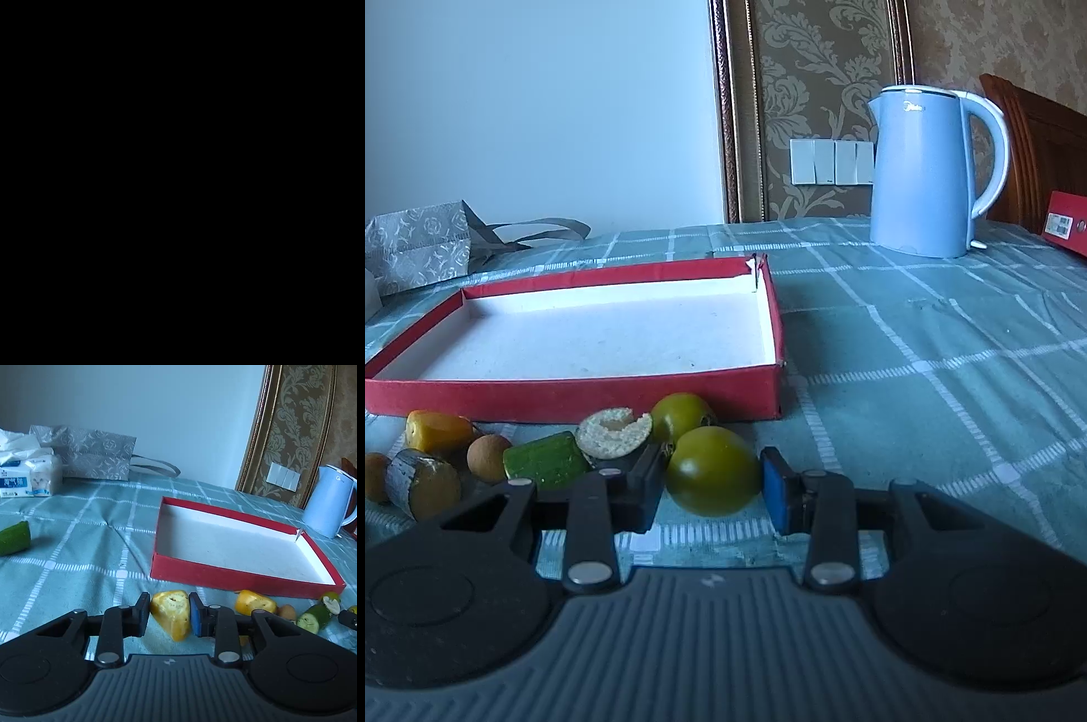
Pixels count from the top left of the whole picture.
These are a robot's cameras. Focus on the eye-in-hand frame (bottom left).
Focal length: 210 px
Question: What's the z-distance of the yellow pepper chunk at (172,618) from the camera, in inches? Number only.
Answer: 5.0

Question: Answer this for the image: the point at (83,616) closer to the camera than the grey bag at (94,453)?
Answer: yes

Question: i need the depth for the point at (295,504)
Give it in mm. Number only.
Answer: 864

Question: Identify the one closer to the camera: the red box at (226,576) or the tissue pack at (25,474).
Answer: red box

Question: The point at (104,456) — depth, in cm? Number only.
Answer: 46.1

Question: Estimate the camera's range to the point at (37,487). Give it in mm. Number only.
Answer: 328

